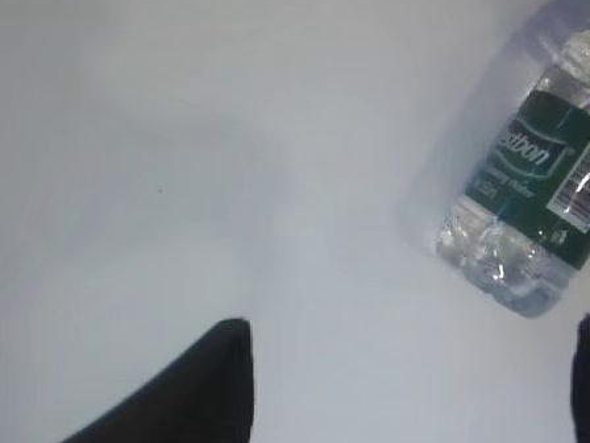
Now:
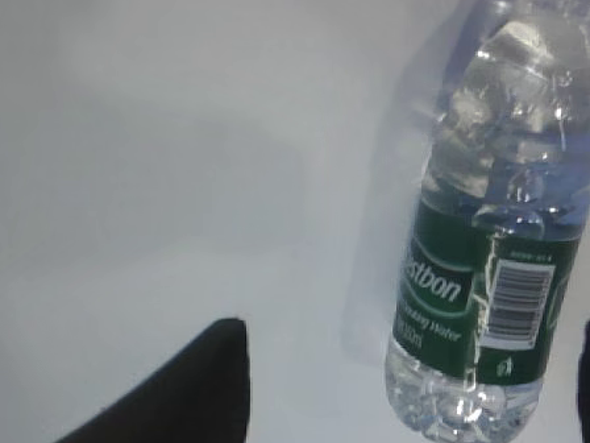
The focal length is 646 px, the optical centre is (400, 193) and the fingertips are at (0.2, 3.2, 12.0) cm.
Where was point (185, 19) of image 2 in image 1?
out of view
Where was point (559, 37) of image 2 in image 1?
out of view
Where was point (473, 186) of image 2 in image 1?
out of view
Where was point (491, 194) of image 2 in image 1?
out of view
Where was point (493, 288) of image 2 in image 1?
[576, 163]
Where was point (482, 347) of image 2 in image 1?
[548, 210]
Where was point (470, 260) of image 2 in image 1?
[567, 135]
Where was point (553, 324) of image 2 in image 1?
out of view
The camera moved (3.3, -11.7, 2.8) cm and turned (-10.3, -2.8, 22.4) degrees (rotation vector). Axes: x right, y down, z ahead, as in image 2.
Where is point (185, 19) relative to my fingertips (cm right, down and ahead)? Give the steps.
Match in image 1: out of view, so can't triangulate
Depth ≈ 27.1 cm
Right of the camera = (x − centre x) × depth / focal length = (185 − 400) × 27.1 / 646 = -9.0 cm
Down from the camera = (y − centre y) × depth / focal length = (19 − 193) × 27.1 / 646 = -7.3 cm
From the fingertips = (right, down, depth) − fingertips = (-9.0, -7.3, 27.1) − (0.2, 3.2, 12.0) = (-9.2, -10.5, 15.1) cm
Between the fingers? no
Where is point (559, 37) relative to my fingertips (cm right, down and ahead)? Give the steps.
Match in image 1: out of view, so can't triangulate
Depth ≈ 21.7 cm
Right of the camera = (x − centre x) × depth / focal length = (559 − 400) × 21.7 / 646 = 5.3 cm
Down from the camera = (y − centre y) × depth / focal length = (37 − 193) × 21.7 / 646 = -5.2 cm
From the fingertips = (right, down, depth) − fingertips = (5.3, -5.2, 21.7) − (0.2, 3.2, 12.0) = (5.1, -8.4, 9.7) cm
Between the fingers? no
